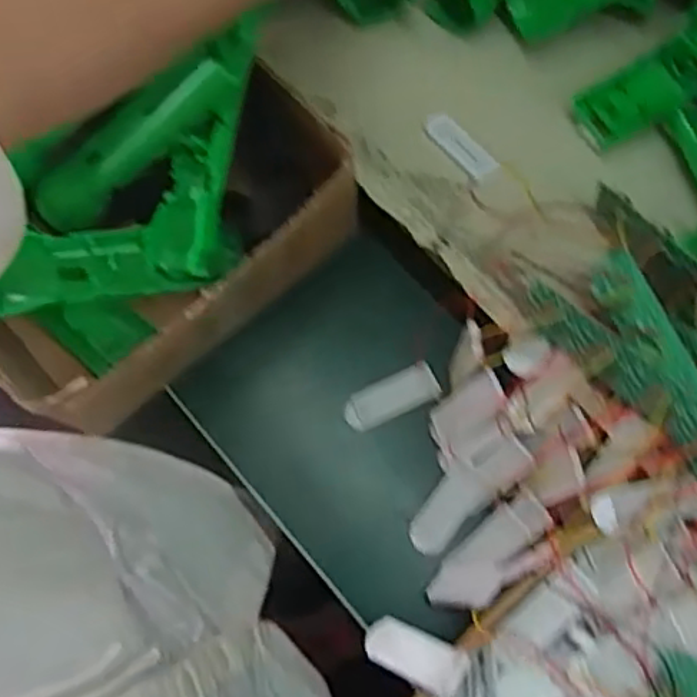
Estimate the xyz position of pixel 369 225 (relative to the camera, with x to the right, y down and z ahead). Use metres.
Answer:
(0.015, -0.077, 0.490)

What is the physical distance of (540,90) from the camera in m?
0.541

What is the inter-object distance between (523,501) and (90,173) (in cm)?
31.1

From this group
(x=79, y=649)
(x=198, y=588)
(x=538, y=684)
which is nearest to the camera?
(x=79, y=649)

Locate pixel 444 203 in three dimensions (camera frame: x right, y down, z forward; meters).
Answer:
(0.062, -0.092, 0.497)

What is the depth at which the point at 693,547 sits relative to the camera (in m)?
0.388

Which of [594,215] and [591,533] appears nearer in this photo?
[591,533]

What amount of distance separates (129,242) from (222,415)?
0.116m

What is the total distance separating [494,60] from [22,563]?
0.433 m

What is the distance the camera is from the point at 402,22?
21.18 inches

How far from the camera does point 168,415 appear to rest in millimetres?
494

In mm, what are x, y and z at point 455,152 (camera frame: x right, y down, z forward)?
(71, -128, 508)

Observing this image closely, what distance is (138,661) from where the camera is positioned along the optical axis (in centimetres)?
29.0

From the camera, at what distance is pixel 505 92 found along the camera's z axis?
21.46 inches

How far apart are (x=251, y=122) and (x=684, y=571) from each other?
34.1 cm

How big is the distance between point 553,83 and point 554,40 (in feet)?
0.095

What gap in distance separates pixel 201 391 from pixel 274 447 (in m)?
0.056

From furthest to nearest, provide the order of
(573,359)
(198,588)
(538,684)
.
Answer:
(198,588) → (573,359) → (538,684)

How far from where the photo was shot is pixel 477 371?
43.9cm

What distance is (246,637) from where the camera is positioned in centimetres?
46.1

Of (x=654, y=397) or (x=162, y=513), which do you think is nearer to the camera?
(x=654, y=397)

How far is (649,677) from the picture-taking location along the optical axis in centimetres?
35.1
